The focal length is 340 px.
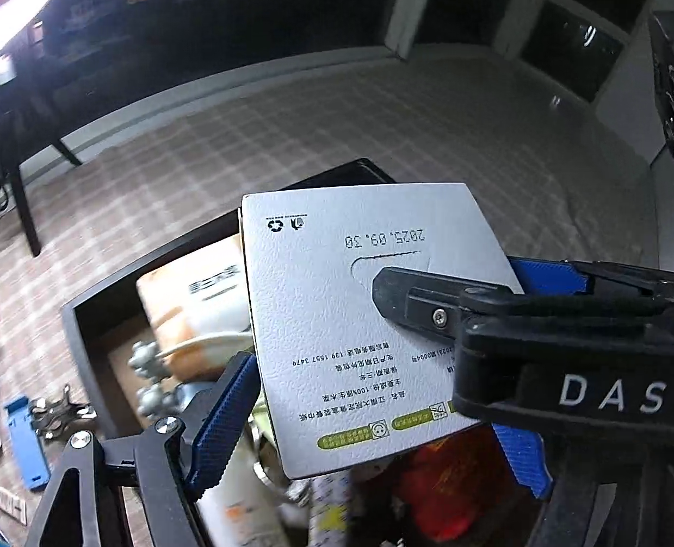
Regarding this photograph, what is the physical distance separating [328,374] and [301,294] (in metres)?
0.030

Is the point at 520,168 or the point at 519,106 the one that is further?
the point at 519,106

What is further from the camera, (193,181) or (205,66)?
(205,66)

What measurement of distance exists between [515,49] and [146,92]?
1.254 m

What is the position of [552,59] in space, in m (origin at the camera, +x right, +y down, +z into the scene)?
(0.861, -0.885, 0.945)

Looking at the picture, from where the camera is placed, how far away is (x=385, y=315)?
0.381 ft

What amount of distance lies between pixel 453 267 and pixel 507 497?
0.175 m

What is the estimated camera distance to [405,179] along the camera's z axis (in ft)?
1.337

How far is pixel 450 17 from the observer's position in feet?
2.251

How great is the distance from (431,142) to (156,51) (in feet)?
1.449

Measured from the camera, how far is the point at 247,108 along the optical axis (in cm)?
45.3

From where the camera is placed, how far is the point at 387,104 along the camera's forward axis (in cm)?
53.0

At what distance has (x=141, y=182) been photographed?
1.115 feet

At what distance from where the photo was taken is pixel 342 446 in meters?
0.097

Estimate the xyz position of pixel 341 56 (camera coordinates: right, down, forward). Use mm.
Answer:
(-1, -427, 558)

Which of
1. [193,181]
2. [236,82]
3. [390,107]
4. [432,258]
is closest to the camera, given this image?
[432,258]

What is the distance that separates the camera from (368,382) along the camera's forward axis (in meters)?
0.107

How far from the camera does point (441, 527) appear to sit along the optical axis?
0.505 ft

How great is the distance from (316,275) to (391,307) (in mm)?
30

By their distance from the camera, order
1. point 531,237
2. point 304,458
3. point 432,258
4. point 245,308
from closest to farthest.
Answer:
point 304,458 → point 432,258 → point 245,308 → point 531,237

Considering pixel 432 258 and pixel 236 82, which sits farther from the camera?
pixel 236 82

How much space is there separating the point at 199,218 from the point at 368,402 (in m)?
0.285

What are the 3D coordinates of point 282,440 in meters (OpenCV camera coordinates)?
(-0.018, 0.053, 0.096)
